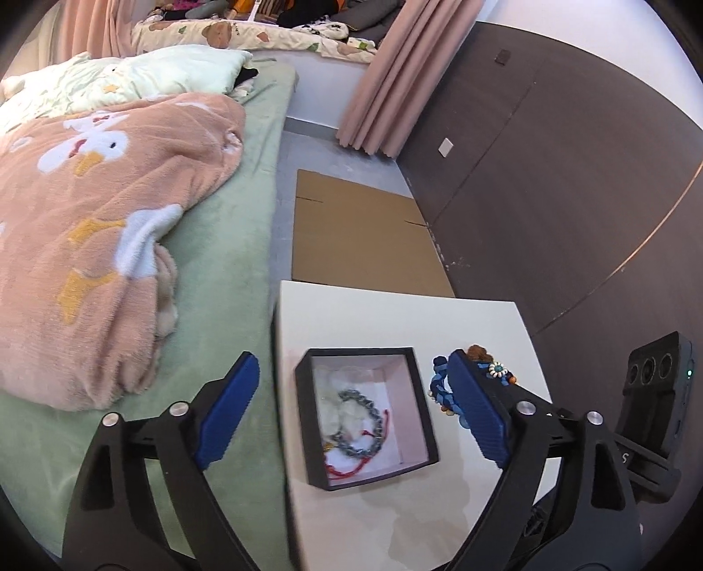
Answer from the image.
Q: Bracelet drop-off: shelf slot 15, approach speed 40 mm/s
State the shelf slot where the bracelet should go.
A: The bracelet should go in shelf slot 15.
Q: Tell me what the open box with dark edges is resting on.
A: It is resting on a white tabletop beside the bed.
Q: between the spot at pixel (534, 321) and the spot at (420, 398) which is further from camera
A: the spot at pixel (534, 321)
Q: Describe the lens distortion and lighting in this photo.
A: The view has a wide-angle look with dark curved corners, and the room is lit fairly evenly.
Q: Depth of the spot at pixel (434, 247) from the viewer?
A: 1289mm
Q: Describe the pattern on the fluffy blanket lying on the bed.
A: It has white cartoon birds with yellow-orange parts on a pinkish-peach background.
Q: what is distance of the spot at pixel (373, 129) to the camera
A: 1440mm
